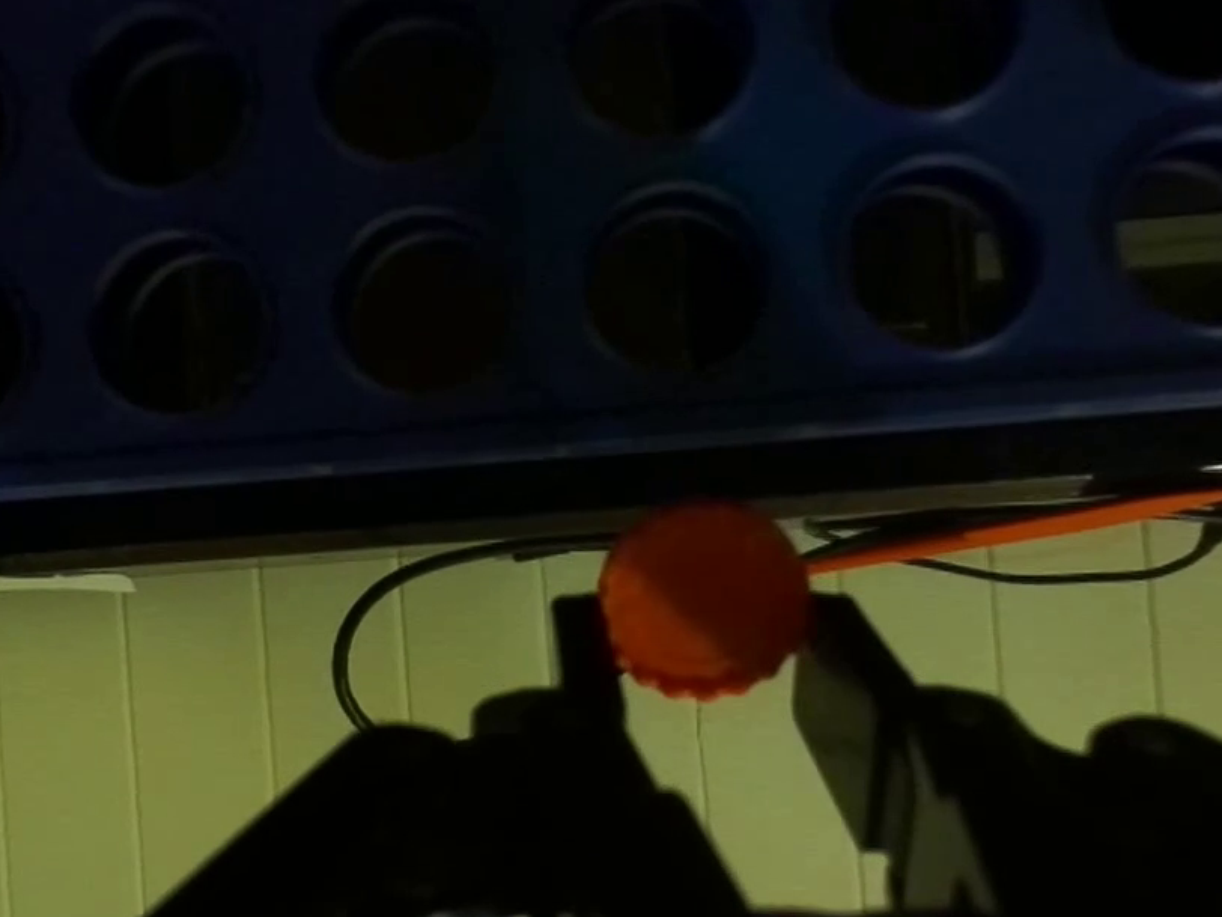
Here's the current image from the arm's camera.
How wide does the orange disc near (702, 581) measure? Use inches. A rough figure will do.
1 inch
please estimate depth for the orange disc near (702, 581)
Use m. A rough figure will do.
0.15 metres
